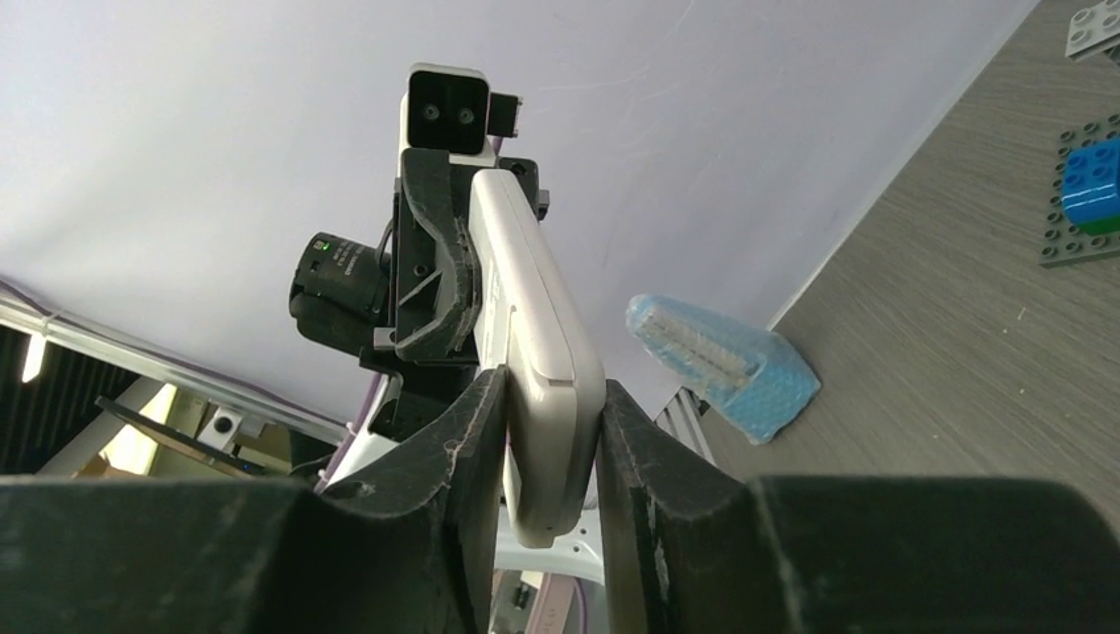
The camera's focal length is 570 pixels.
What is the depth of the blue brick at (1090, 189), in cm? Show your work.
Actual size ≈ 5.7 cm
Edges: (1090, 145), (1090, 221)
Size in pixels = 221 - 145 = 76 px
Depth = focal length * actual size / size in pixels = 570 * 5.7 / 76 = 42.8 cm
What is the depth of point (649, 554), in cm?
6.2
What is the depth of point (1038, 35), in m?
0.559
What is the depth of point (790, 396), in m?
0.615
